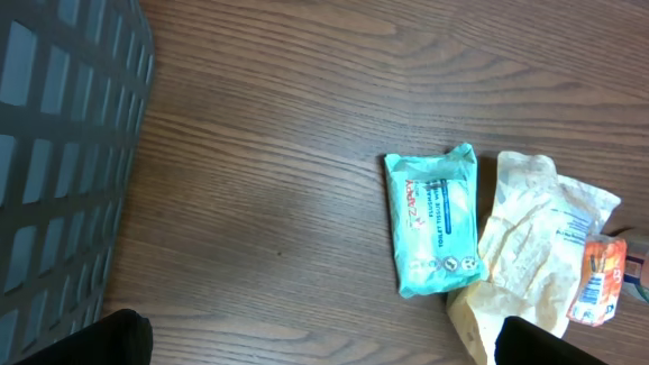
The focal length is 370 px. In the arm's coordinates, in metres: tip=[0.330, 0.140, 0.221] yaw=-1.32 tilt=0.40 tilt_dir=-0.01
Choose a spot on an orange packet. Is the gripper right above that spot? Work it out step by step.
Orange packet: at (592, 310)
Spot straight below the gripper: (291, 224)
Error right in the picture ≈ 0.257 m
Error up in the picture ≈ -0.070 m
Picture right, in the arm's axes = (cos(yaw), sin(yaw)) = (cos(-1.32), sin(-1.32)) = (0.248, -0.969)
Picture up, in the arm's axes = (-sin(yaw), cos(yaw)) = (0.969, 0.248)
Move = error right × picture right + error up × picture up = 0.257 × (0.248, -0.969) + (-0.070) × (0.969, 0.248) = (-0.004, -0.266) m
Goal = tip + move = (0.330, 0.140) + (-0.004, -0.266) = (0.326, -0.126) m
Distance to move = √((-0.004)² + (-0.266)²) = 0.266 m
Lined up (within 0.02 m)? 0.266 ≥ 0.02, so no
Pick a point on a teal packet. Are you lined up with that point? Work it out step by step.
Teal packet: at (432, 181)
Spot straight below the gripper: (291, 224)
Error right in the picture ≈ 0.117 m
Error up in the picture ≈ 0.039 m
Picture right, in the arm's axes = (cos(yaw), sin(yaw)) = (cos(-1.32), sin(-1.32)) = (0.248, -0.969)
Picture up, in the arm's axes = (-sin(yaw), cos(yaw)) = (0.969, 0.248)
Move = error right × picture right + error up × picture up = 0.117 × (0.248, -0.969) + 0.039 × (0.969, 0.248) = (0.067, -0.104) m
Goal = tip + move = (0.330, 0.140) + (0.067, -0.104) = (0.397, 0.036) m
Distance to move = √(0.067² + (-0.104)²) = 0.124 m
Lined up (within 0.02 m)? 0.124 ≥ 0.02, so no
